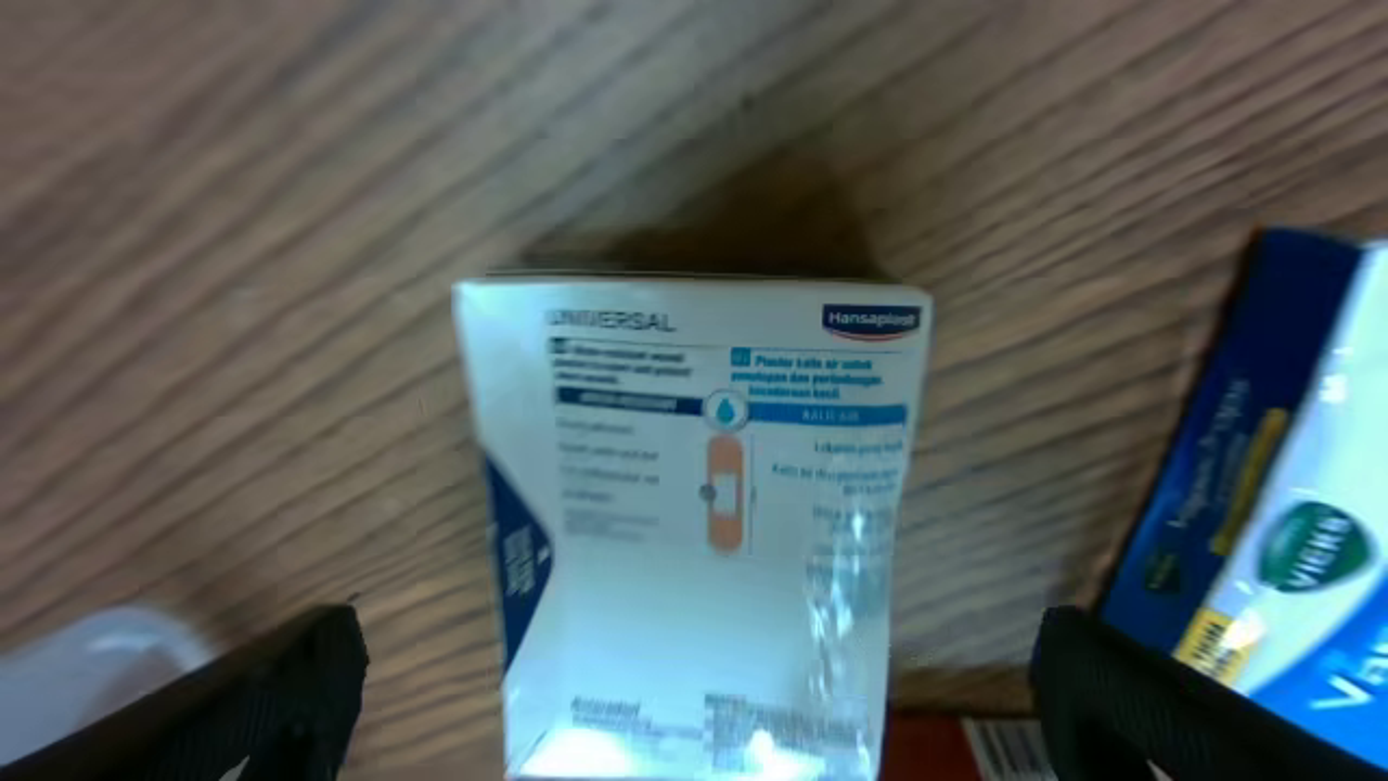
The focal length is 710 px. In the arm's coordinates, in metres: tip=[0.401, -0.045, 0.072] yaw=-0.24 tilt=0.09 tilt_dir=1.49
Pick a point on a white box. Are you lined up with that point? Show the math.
White box: at (697, 404)
Spot straight below the gripper: (691, 509)
Gap right in the image ≈ 0.001 m
Gap up in the image ≈ 0.021 m
Image right, in the arm's axes = (cos(yaw), sin(yaw)) = (cos(-0.24), sin(-0.24)) = (0.971, -0.238)
Image up, in the arm's axes = (-sin(yaw), cos(yaw)) = (0.238, 0.971)
Move = gap right × image right + gap up × image up = 0.001 × (0.971, -0.238) + 0.021 × (0.238, 0.971) = (0.006, 0.020) m
New position = tip + move = (0.401, -0.045) + (0.006, 0.020) = (0.407, -0.025) m
Distance to move = √(0.006² + 0.020²) = 0.021 m
Lined up (within 0.02 m)? 0.021 ≥ 0.02, so no
